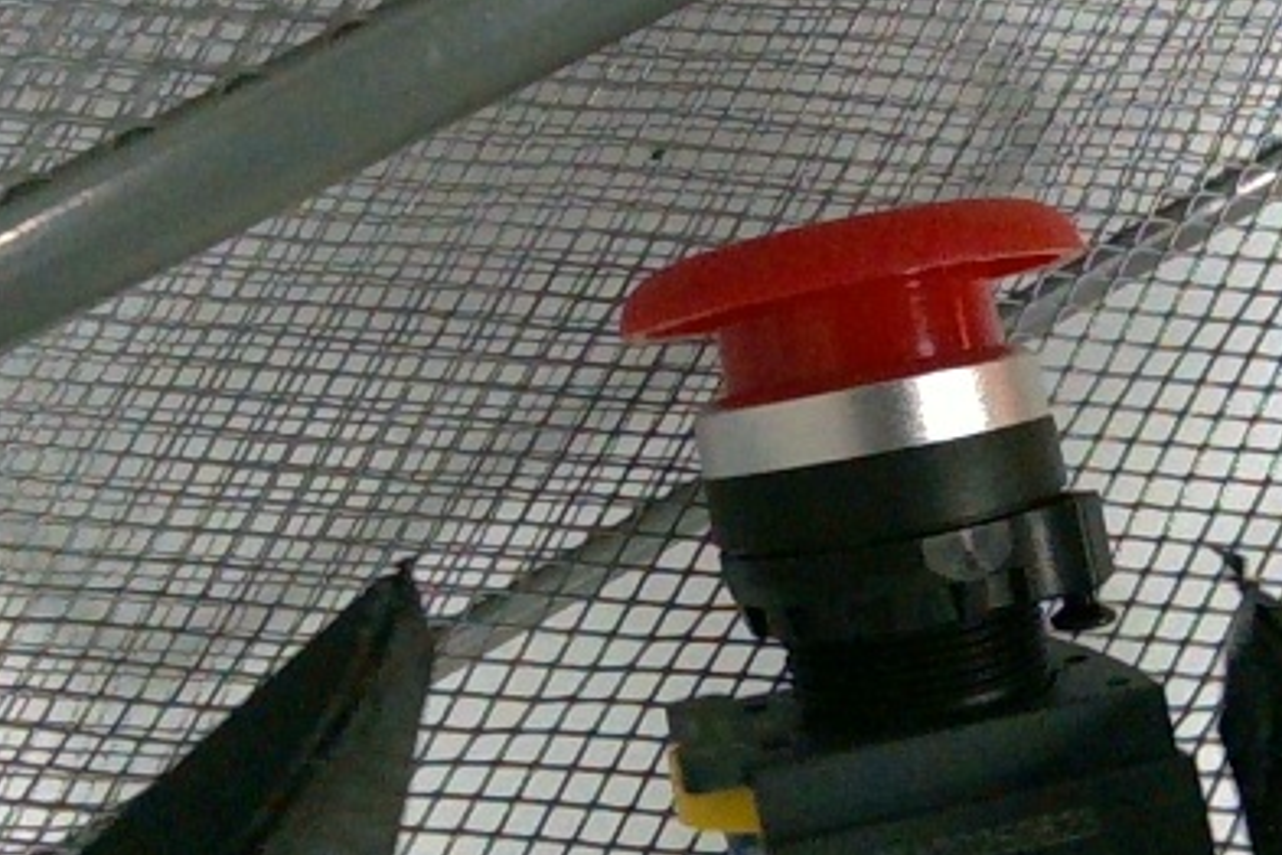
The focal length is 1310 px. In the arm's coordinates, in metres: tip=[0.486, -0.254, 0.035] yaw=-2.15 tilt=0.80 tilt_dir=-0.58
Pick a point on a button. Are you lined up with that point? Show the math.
Button: at (872, 295)
Spot straight below the gripper: (805, 583)
Offset right in the image ≈ 0.005 m
Offset up in the image ≈ 0.021 m
Image right, in the arm's axes = (cos(yaw), sin(yaw)) = (cos(-2.15), sin(-2.15)) = (-0.547, -0.837)
Image up, in the arm's axes = (-sin(yaw), cos(yaw)) = (0.837, -0.547)
Move = offset right · image right + offset up · image up = 0.005 · (-0.547, -0.837) + 0.021 · (0.837, -0.547) = (0.015, -0.016) m
New position = tip + move = (0.486, -0.254) + (0.015, -0.016) = (0.501, -0.270) m
Distance to move = √(0.015² + (-0.016)²) = 0.022 m
Lined up (within 0.02 m)? 0.022 ≥ 0.02, so no
